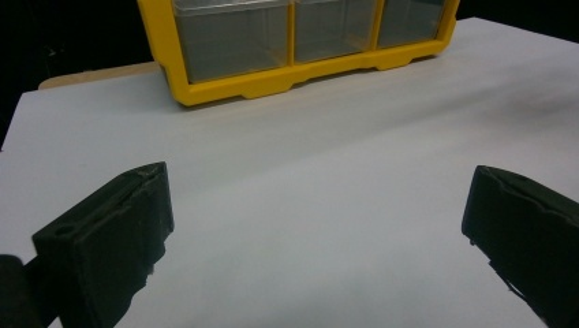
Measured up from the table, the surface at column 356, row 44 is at four centimetres.
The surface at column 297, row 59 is three centimetres above the table.
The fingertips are eight centimetres off the table.
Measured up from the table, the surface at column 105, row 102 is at zero centimetres.
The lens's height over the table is sixteen centimetres.
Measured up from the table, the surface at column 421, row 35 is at three centimetres.
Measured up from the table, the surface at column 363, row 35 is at five centimetres.
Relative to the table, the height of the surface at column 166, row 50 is six centimetres.
